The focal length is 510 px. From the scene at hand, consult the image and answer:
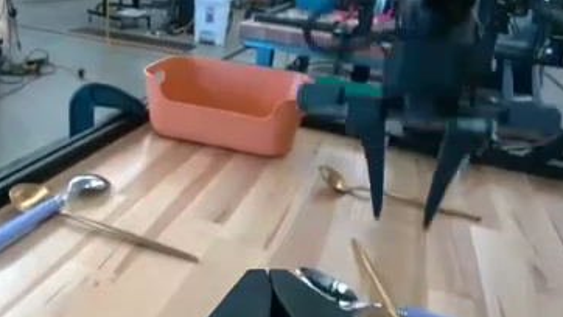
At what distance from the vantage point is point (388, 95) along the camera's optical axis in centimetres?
39.1

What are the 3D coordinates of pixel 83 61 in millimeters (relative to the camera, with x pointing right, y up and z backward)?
(-1793, 878, -4460)

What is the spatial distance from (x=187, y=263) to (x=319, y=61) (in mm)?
1520

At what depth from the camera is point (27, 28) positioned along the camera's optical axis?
195.10 inches

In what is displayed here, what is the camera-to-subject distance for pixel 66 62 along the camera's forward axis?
14.252 feet

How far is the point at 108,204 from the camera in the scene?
1.499 feet

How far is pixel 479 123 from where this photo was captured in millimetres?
378

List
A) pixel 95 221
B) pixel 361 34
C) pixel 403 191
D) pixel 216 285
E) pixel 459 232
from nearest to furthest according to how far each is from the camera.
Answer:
pixel 216 285
pixel 95 221
pixel 459 232
pixel 403 191
pixel 361 34

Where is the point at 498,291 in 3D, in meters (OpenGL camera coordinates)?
(0.177, -0.110, -0.425)

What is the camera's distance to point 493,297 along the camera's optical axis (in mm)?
417

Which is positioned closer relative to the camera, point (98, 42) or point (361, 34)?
point (361, 34)

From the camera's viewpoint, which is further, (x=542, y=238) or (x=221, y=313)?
(x=542, y=238)

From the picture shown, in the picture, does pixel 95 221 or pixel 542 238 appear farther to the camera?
pixel 542 238

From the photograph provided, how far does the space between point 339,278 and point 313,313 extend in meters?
0.334

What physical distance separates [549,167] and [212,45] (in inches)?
187.50

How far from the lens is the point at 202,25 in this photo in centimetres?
525.2

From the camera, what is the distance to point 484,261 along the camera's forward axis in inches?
18.50

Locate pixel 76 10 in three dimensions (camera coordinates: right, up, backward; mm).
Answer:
(-2311, 1674, -5604)

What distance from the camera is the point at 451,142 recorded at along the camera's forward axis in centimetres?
37.9

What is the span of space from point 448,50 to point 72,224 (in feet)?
1.051

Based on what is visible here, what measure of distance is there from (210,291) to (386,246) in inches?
7.14

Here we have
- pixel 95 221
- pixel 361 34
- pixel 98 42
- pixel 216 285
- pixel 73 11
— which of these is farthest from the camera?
pixel 73 11

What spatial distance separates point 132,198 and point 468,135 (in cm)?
29.7
